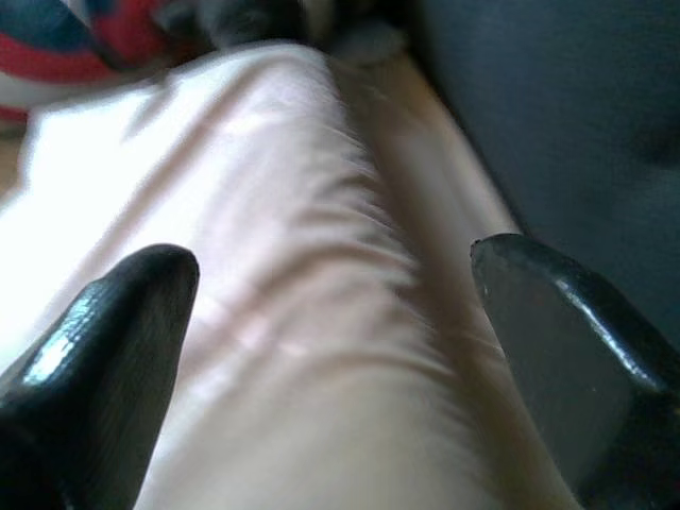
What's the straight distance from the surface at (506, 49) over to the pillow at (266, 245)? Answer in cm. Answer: I get 27.3 centimeters.
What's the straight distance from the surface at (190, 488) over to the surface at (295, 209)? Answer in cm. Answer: I get 18.7 centimeters.
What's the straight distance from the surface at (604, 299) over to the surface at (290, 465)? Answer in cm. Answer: I get 17.9 centimeters.
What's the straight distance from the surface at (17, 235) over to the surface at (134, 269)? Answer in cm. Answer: I get 39.6 centimeters.
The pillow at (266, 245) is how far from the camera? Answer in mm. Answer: Roughly 299 millimeters from the viewpoint.
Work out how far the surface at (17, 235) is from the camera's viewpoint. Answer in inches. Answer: About 15.2 inches.
